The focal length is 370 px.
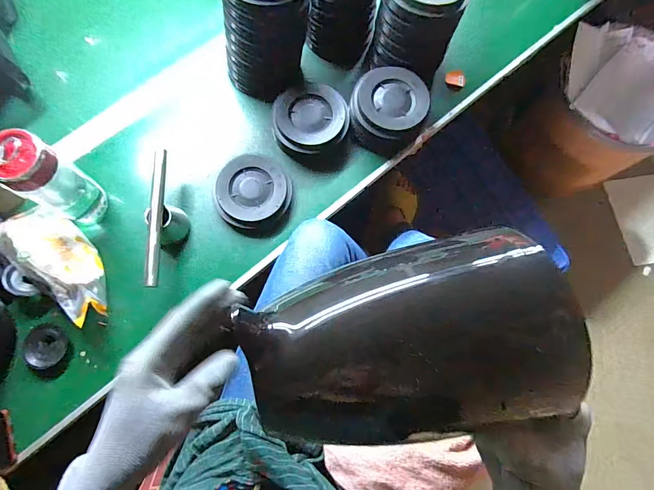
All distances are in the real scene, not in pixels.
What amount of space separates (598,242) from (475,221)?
27.87 inches

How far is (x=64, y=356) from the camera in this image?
49.5cm

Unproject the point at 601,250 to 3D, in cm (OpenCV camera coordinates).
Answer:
(100.1, 2.0, 144.7)

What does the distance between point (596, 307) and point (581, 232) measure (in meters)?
0.283

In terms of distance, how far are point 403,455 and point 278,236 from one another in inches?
13.52

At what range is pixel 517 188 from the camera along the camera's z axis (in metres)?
1.084

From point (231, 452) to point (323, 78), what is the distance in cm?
59.8

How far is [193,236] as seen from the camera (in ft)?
1.891

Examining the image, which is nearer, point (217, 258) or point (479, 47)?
point (217, 258)

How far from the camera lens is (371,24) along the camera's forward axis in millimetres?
636

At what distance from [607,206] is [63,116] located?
171.0 cm

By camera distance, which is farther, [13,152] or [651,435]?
[651,435]

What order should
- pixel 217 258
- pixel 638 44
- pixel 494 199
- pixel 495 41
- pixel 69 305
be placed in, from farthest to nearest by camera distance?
pixel 638 44
pixel 494 199
pixel 495 41
pixel 217 258
pixel 69 305

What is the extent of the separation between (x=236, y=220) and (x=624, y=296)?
4.813 ft

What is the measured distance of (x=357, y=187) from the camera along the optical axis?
619 mm

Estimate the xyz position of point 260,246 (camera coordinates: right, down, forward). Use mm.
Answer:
(-109, 2, 588)

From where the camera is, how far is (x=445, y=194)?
1039 mm

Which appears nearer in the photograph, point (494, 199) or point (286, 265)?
point (286, 265)

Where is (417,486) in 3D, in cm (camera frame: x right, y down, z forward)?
(10.2, 27.6, 43.4)

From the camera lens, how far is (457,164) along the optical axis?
1.044 meters

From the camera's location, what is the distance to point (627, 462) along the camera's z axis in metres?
1.309

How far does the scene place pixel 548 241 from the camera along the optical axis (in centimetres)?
110.4

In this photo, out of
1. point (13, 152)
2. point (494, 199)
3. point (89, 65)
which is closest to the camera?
point (13, 152)
